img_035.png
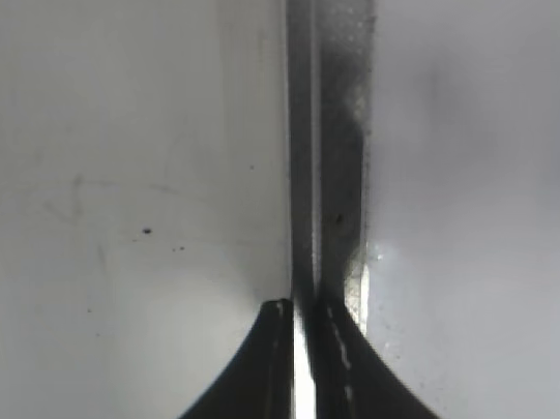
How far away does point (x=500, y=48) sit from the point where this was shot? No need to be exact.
85 millimetres

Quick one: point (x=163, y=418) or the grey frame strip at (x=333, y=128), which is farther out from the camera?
point (x=163, y=418)

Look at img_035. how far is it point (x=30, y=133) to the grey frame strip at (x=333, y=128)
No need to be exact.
56 millimetres

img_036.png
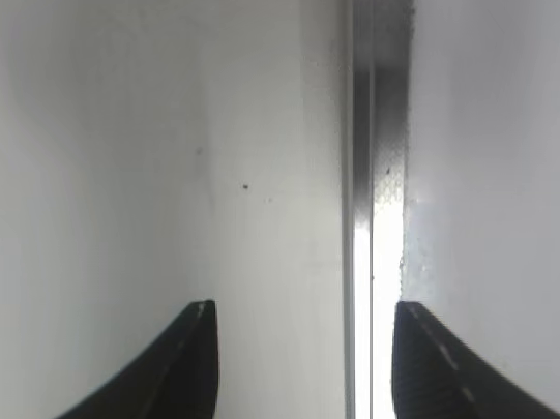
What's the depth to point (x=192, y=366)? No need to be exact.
98 millimetres

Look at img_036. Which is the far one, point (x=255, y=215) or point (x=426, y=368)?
point (x=255, y=215)

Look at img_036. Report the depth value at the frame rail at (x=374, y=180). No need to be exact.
144 millimetres

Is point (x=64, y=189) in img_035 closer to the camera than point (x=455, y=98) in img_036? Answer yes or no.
yes

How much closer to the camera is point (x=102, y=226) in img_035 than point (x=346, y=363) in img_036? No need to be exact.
67 millimetres

